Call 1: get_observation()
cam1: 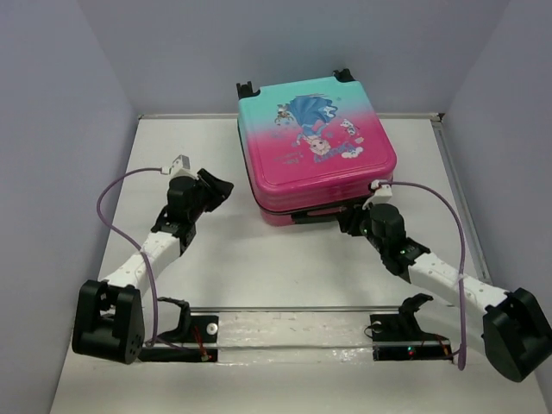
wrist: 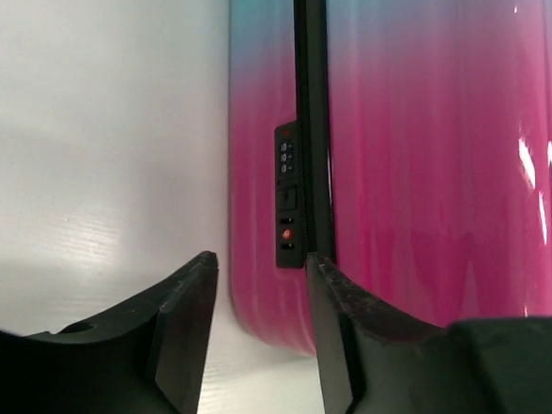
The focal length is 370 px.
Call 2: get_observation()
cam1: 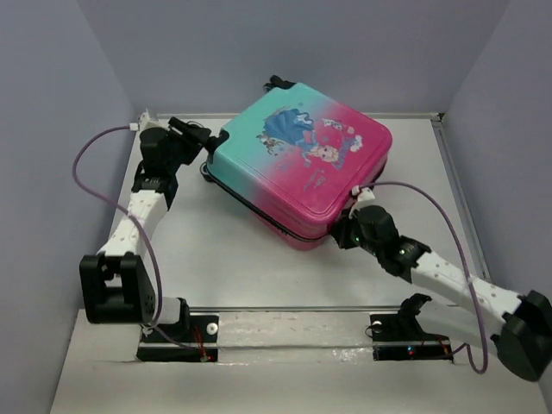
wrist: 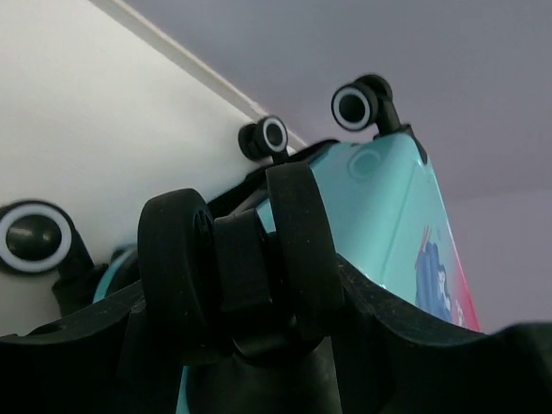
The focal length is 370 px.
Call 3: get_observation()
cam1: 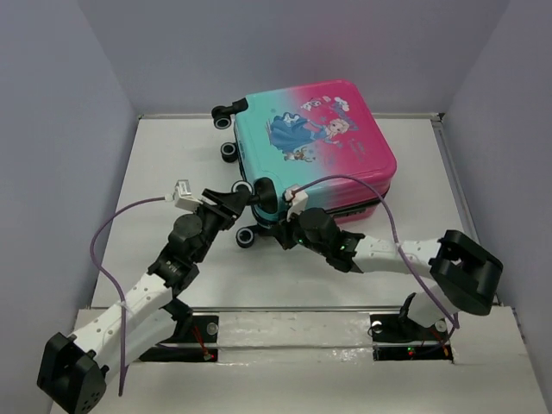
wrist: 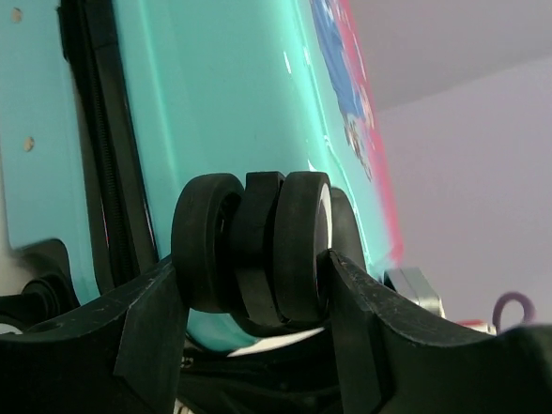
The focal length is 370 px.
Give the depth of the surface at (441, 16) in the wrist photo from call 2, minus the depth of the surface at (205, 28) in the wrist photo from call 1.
11 cm

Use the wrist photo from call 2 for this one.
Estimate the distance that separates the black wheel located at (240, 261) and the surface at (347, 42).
43 cm

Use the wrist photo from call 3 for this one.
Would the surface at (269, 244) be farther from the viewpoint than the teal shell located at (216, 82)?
no

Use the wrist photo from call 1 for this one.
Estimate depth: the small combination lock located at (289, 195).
24 cm

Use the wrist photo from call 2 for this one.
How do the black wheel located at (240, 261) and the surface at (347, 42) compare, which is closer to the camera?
the black wheel located at (240, 261)

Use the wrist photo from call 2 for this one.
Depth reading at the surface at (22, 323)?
27 cm

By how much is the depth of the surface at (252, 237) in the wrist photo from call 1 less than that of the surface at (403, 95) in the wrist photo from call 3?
60 cm

